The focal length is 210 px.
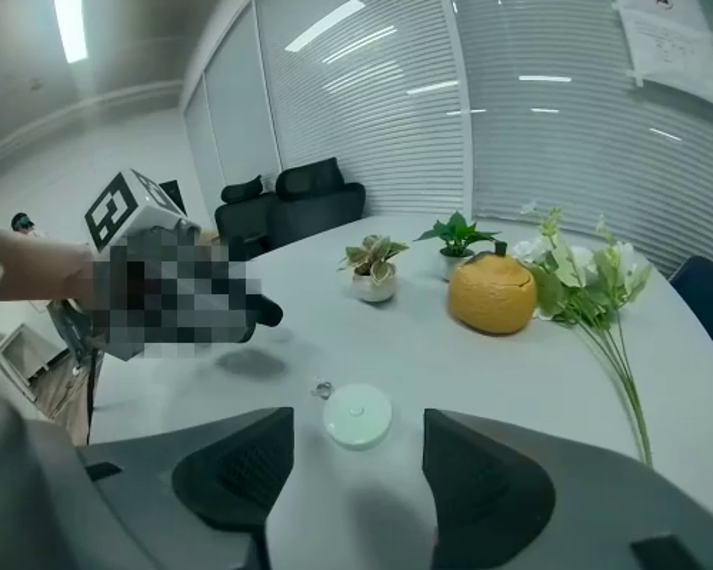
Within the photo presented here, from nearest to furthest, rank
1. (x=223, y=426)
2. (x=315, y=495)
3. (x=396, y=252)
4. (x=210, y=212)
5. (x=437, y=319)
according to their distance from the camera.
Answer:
(x=223, y=426) < (x=315, y=495) < (x=437, y=319) < (x=396, y=252) < (x=210, y=212)

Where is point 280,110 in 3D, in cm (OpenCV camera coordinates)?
(-43.5, -102.9, 105.3)

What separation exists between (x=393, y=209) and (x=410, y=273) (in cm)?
61.9

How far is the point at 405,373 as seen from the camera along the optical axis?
0.180m

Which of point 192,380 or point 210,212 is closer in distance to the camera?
point 192,380

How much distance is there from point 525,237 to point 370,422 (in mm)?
605

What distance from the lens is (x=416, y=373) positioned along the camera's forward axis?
0.587 feet

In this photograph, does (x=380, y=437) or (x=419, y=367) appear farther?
(x=419, y=367)

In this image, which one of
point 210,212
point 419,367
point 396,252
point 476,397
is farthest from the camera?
point 210,212

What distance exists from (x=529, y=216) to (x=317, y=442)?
0.817 m

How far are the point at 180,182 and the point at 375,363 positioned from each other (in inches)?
138.73

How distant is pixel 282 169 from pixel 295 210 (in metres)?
0.496

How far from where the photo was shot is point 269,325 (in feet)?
0.690

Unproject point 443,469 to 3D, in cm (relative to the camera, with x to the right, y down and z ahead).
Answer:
(3.7, 7.6, 6.8)

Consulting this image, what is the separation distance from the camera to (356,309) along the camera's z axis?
0.288 m

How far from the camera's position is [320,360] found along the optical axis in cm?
20.9

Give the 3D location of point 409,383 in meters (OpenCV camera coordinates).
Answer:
(0.046, 0.084, 0.170)

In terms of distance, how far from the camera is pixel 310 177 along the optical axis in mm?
982

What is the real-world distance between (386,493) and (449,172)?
0.856 meters

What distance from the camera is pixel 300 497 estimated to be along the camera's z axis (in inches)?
3.78

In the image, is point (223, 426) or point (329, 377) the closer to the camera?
point (223, 426)

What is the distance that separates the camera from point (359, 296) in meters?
0.293

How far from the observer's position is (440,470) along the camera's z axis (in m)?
0.069
